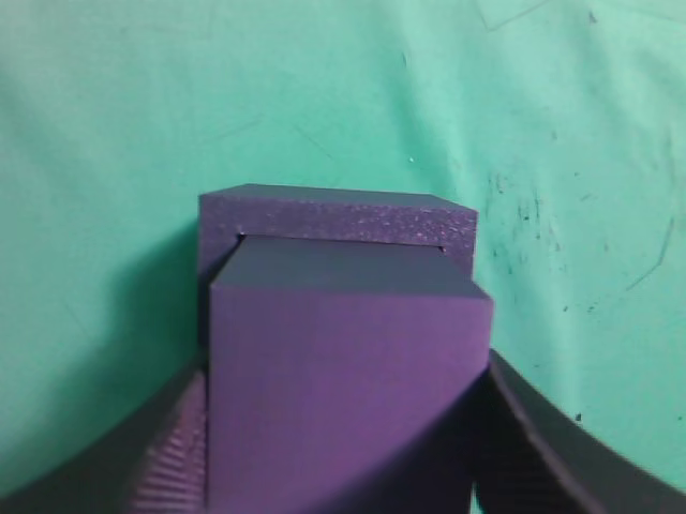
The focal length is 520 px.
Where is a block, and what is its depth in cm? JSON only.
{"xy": [348, 343], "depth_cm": 9.8}
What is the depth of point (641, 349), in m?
0.238
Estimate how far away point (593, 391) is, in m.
0.241
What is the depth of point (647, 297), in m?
0.234
